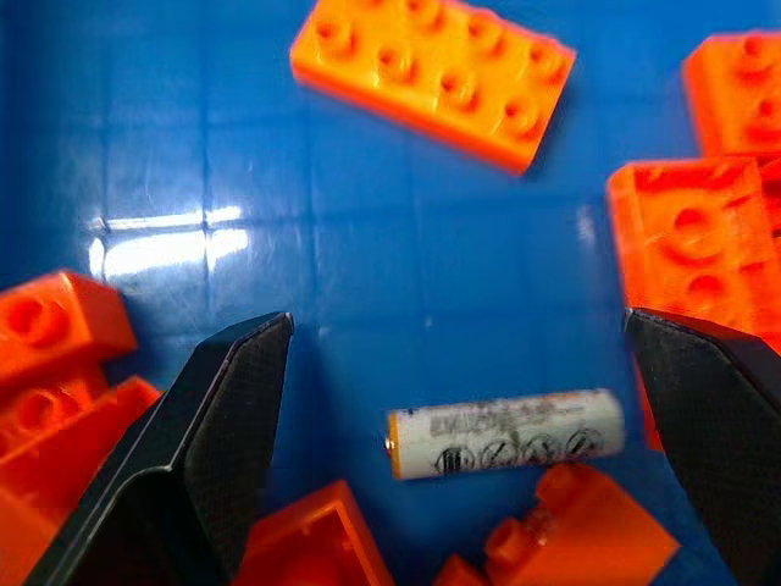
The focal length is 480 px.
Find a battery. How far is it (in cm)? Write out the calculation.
Position in the image: (552, 427)
Edge pixels: (387, 446), (624, 420)
Size in pixels = √((624 − 387)² + (446 − 420)²) = 238 px
True size ≈ 5.0 cm
Distance from the camera = focal length × true size / size in pixels = 480 × 5.0 / 238 = 10.1 cm
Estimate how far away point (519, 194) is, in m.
0.118
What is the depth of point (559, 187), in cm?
11.9
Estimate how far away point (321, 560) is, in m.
0.090
